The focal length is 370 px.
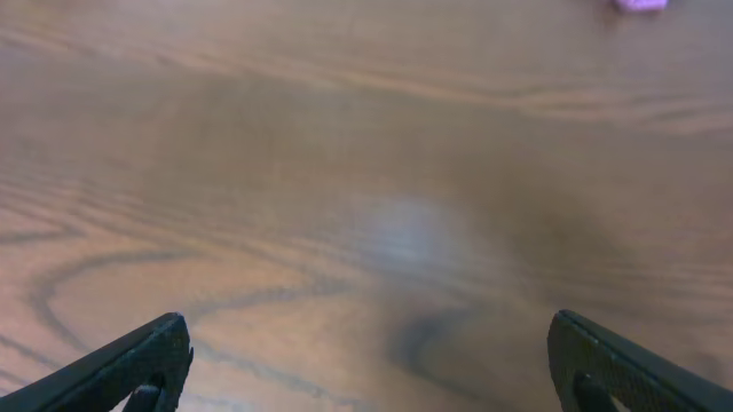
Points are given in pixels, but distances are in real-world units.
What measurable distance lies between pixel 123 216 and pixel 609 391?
0.298 metres

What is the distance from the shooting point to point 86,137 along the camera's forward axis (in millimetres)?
309

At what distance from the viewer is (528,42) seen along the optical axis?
0.368 meters

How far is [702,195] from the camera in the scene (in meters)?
0.270

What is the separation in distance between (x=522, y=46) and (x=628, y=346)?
36.1 cm

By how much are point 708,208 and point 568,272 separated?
0.404 feet

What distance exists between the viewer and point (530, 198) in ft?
0.888

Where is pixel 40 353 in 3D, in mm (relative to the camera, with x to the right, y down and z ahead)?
(-192, 89, 219)

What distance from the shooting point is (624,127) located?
0.306 metres

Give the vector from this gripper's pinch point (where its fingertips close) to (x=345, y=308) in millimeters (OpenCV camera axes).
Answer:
(-11, 30, 136)

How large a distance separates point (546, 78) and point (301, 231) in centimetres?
26.4

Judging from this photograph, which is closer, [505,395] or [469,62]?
[505,395]

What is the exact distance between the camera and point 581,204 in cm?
26.8

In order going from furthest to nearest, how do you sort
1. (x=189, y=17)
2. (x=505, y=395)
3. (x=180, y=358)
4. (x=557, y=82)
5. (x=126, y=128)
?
(x=189, y=17), (x=557, y=82), (x=126, y=128), (x=505, y=395), (x=180, y=358)

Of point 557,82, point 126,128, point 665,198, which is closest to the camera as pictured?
point 665,198

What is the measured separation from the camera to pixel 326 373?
211mm

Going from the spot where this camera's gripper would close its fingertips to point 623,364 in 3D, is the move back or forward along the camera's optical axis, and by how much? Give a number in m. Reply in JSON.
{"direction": "back", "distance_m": 0.025}

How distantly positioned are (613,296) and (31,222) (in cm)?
40.2

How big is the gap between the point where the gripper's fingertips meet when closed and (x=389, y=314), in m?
0.138

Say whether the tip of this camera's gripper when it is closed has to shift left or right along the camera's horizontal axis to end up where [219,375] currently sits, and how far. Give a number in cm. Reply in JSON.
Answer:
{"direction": "left", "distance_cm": 8.2}

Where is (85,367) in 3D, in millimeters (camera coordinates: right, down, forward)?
(-50, 29, 66)

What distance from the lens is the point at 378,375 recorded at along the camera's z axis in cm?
21.0

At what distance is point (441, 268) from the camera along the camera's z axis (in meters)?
0.243

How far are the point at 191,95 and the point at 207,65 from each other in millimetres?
41

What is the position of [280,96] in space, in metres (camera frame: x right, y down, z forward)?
(-0.074, -0.096, 0.332)

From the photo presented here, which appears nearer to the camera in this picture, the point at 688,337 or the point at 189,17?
the point at 688,337

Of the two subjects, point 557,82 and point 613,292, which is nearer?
point 613,292
